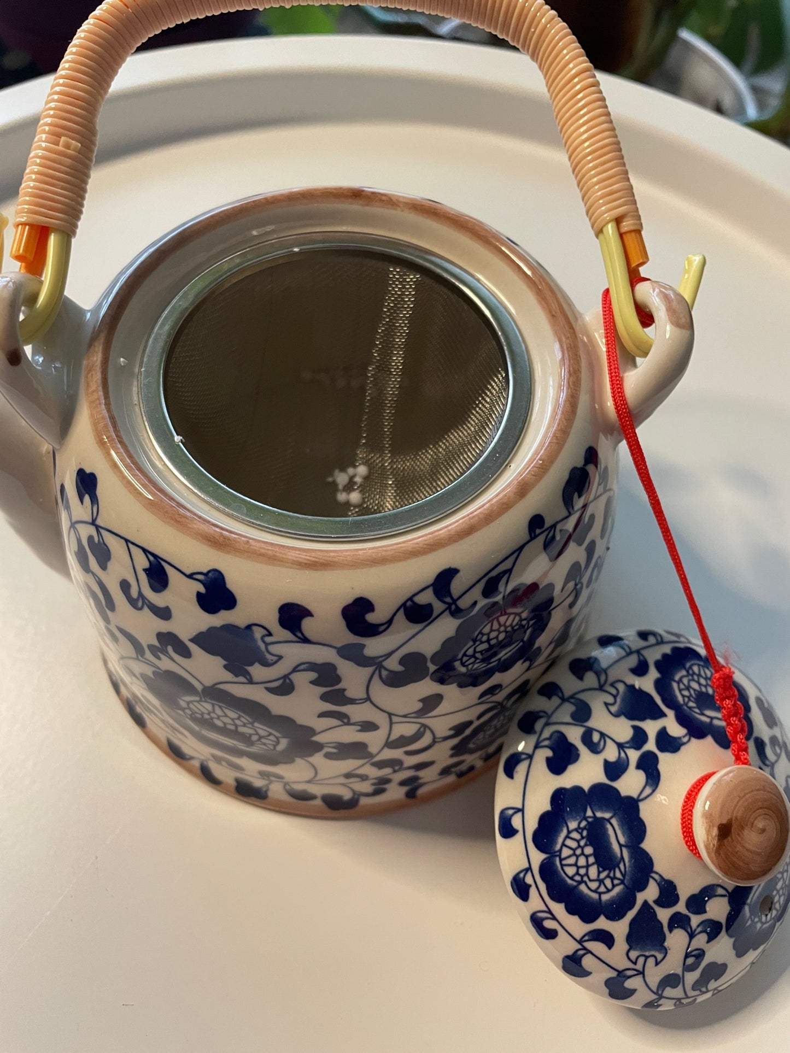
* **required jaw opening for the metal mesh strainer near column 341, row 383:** 0.083 m.
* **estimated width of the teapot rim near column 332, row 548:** 0.093 m.
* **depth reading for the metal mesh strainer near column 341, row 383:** 0.350 m.
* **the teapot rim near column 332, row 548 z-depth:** 0.260 m.
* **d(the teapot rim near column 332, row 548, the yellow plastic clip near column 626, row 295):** 0.073 m.
